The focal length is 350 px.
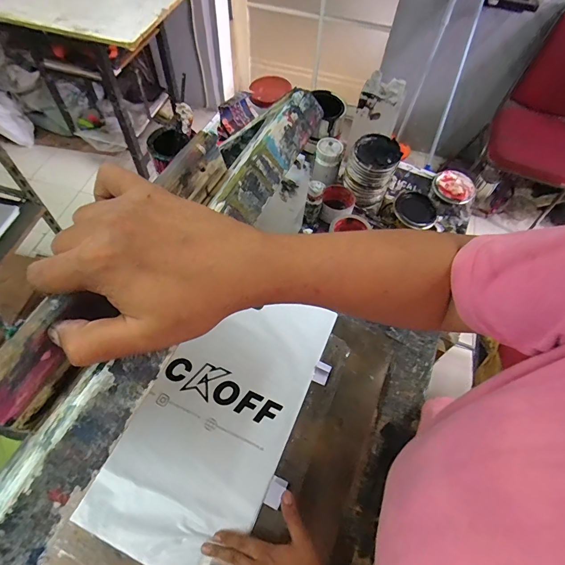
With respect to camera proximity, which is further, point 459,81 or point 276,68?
point 276,68

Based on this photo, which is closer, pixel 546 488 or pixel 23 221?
pixel 546 488

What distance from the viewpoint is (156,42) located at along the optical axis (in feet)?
6.090

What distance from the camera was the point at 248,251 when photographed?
0.232 metres

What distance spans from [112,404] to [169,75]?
2263mm

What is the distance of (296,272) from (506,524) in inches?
8.15

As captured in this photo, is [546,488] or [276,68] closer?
[546,488]

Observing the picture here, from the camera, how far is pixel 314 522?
55.1 centimetres

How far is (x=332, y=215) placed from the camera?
2.626 ft

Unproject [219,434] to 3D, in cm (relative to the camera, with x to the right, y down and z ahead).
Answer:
(-10.9, 26.3, 61.0)

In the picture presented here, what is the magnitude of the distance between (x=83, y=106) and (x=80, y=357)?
220.8 cm

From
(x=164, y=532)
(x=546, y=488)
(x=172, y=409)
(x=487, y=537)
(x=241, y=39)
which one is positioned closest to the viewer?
(x=546, y=488)

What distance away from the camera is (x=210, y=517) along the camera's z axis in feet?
1.787

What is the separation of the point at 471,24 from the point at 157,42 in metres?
1.541

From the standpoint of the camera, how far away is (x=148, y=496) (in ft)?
1.827

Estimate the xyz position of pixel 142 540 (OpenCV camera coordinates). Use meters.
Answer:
(-0.209, 0.386, 0.526)

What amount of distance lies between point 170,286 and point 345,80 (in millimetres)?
2346

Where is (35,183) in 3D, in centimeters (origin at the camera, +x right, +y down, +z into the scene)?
(-136.0, -54.7, 193.9)

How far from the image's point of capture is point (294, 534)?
49.8 cm

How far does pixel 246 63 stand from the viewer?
2285mm

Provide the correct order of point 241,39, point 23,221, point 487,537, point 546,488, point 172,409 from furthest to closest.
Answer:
point 241,39 > point 23,221 > point 172,409 > point 487,537 > point 546,488

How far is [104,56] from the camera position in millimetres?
1497

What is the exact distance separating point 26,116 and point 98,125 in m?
0.712
